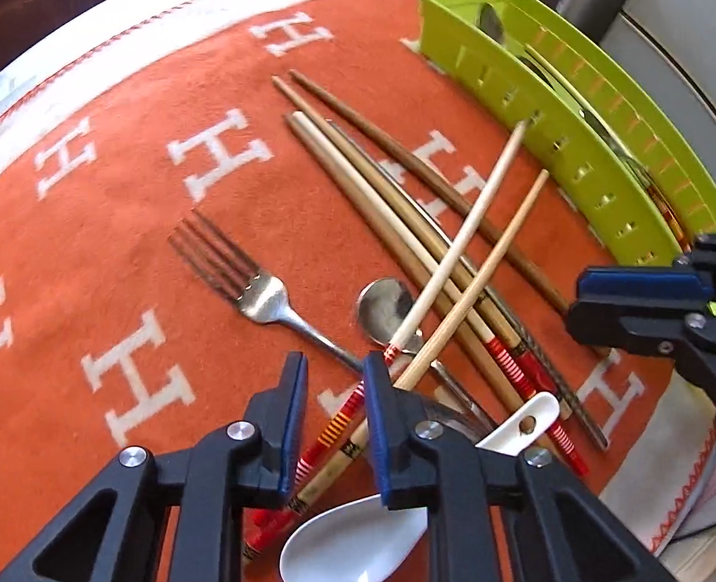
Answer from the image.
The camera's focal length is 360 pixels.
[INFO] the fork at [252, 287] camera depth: 14.8 cm
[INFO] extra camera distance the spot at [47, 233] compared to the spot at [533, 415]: 2.6 cm
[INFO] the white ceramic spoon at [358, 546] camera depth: 11.8 cm
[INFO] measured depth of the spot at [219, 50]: 18.9 cm
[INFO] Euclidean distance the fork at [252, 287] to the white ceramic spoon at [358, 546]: 11.8 cm
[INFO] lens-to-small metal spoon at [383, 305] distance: 14.5 cm
